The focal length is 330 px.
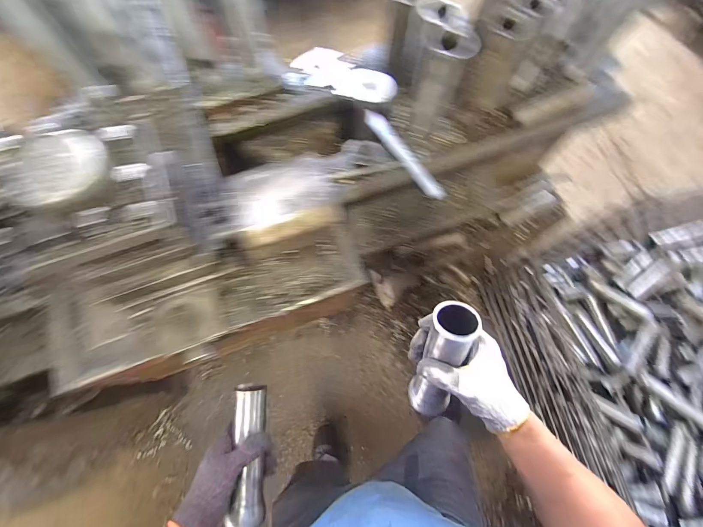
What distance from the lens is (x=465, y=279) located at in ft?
4.33

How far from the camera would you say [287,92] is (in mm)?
662

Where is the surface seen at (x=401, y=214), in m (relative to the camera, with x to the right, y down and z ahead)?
(0.103, -0.103, 0.684)

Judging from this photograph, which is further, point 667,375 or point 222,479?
point 667,375

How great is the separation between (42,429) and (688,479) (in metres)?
2.04

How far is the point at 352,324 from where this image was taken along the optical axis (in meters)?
1.38

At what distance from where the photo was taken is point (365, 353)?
1321 millimetres

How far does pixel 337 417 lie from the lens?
127.9cm

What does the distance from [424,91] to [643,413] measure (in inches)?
48.26

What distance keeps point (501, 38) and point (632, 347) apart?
109.0 cm

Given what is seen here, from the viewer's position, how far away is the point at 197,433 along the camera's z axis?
1263 mm

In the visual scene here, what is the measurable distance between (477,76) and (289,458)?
52.15 inches

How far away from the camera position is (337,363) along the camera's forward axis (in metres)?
1.33

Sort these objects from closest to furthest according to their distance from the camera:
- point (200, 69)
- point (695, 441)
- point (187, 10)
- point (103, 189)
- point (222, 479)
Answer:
point (103, 189) < point (222, 479) < point (187, 10) < point (200, 69) < point (695, 441)

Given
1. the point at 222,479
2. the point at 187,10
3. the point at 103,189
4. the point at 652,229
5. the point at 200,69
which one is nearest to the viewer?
the point at 103,189

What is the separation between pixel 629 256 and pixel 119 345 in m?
1.43

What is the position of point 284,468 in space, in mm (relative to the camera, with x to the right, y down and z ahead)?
(-247, 761, 1224)

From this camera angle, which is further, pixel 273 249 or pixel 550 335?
pixel 550 335

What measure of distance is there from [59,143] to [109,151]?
4.5cm

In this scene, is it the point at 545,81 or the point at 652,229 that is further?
the point at 652,229

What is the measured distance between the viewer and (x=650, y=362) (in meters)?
1.06

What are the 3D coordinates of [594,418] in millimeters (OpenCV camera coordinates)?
(656, 419, 889)

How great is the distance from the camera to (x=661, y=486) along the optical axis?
36.96 inches
